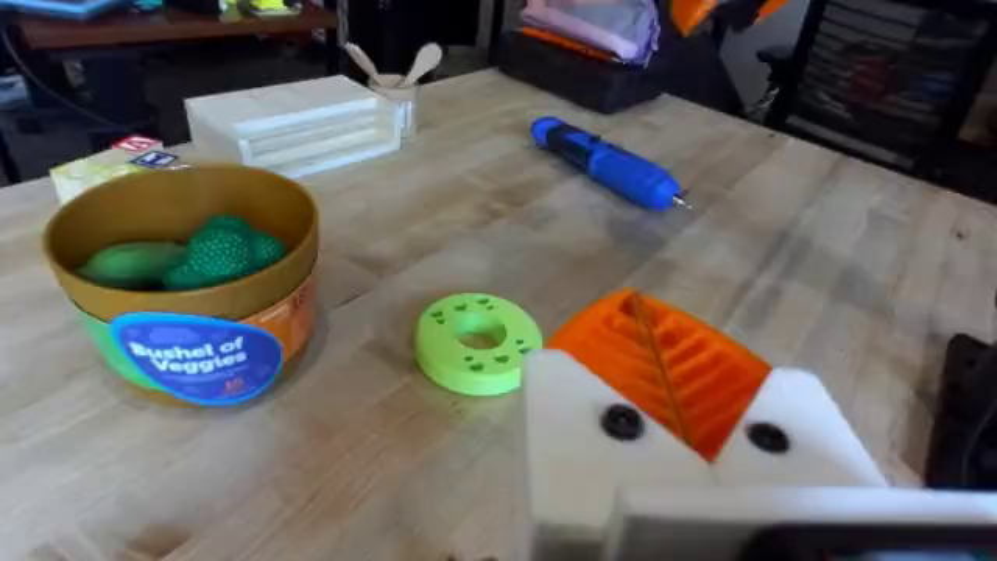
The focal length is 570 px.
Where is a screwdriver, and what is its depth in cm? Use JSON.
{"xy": [634, 178], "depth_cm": 60.1}
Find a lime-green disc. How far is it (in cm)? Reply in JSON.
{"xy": [475, 329], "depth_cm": 41.3}
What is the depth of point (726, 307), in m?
0.491
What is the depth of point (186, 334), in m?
0.284
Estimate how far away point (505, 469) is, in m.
0.330
